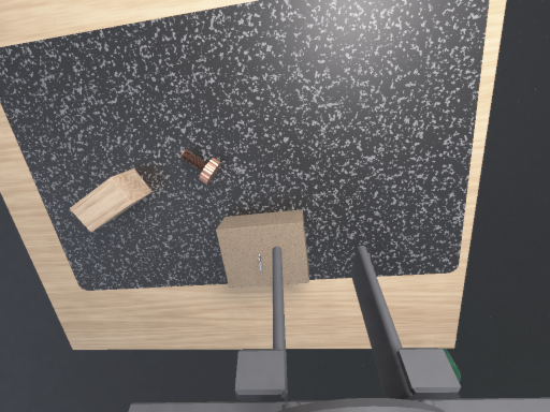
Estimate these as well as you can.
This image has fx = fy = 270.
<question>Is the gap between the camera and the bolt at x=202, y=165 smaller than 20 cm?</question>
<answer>No.</answer>
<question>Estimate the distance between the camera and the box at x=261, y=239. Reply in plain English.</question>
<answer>It's 39.0 cm away.</answer>
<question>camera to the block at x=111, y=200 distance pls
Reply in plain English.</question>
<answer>Somewhere near 38.4 cm.</answer>
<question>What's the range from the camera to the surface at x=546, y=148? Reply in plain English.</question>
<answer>Somewhere near 93.2 cm.</answer>
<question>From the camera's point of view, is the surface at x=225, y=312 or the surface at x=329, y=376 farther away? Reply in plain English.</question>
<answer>Looks like the surface at x=329, y=376.</answer>
